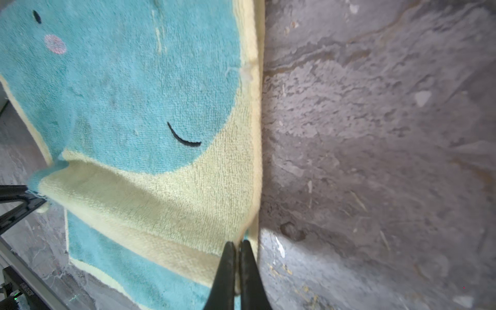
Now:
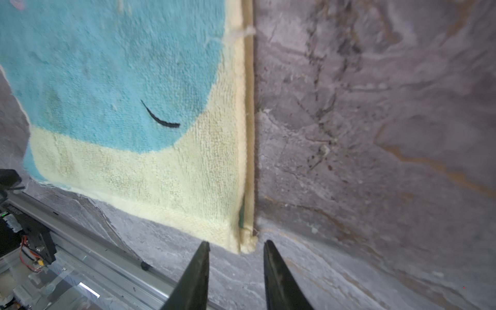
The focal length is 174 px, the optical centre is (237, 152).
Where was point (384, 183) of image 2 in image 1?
out of view
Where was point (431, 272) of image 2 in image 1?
out of view
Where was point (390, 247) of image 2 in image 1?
out of view
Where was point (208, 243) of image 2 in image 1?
moved
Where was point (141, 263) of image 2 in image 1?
out of view
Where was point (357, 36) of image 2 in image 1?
out of view
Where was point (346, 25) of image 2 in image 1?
out of view
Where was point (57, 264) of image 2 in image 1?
out of view
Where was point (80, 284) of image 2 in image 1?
out of view
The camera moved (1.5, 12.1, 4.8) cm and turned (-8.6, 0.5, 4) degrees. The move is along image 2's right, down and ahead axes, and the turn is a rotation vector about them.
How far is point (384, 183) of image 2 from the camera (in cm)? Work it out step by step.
Match in image 1: out of view, so can't triangulate
Estimated depth: about 8.0 cm
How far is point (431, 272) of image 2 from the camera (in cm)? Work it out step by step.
Match in image 1: out of view, so can't triangulate
Estimated depth: about 8.3 cm
